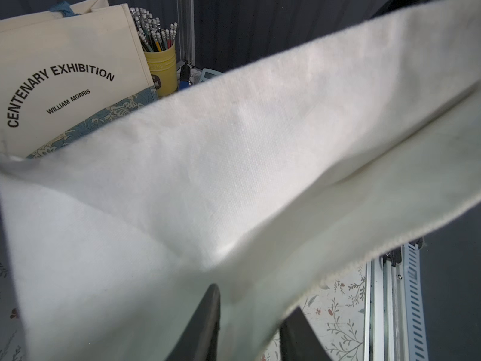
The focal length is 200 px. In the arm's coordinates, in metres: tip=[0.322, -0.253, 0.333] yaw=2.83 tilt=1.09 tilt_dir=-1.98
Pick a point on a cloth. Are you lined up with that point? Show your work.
Cloth: at (208, 162)
Going straight down, the gripper lands at: (214, 321)
Error right in the image ≈ -0.025 m
Error up in the image ≈ 0.051 m
Image right, in the arm's axes = (cos(yaw), sin(yaw)) = (cos(2.83), sin(2.83)) = (-0.952, 0.307)
Image up, in the arm's axes = (-sin(yaw), cos(yaw)) = (-0.307, -0.952)
Move = error right * image right + error up * image up = -0.025 * (-0.952, 0.307) + 0.051 * (-0.307, -0.952) = (0.008, -0.056) m
Target = tip + move = (0.322, -0.253) + (0.008, -0.056) = (0.330, -0.309) m
Length of the move = sqrt(0.008^2 + (-0.056)^2) = 0.057 m
Lined up (within 0.02 m)? 0.057 >= 0.02, so no
